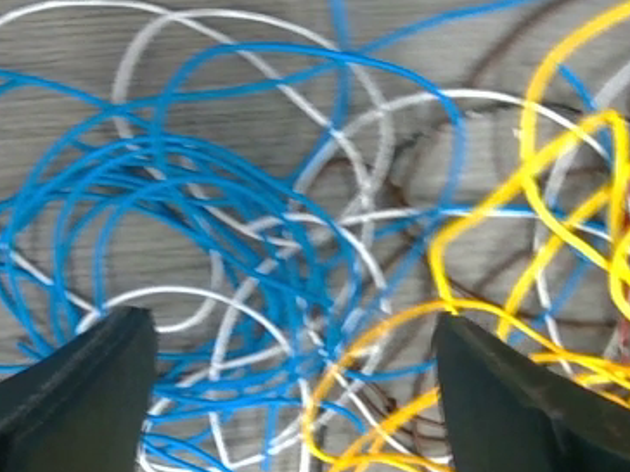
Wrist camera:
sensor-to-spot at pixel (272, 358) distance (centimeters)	21.2
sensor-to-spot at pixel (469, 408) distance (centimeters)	11.9
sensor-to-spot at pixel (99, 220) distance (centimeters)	19.7
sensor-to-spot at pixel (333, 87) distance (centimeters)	19.3
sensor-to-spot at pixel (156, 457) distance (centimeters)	22.2
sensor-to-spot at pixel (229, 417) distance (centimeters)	21.9
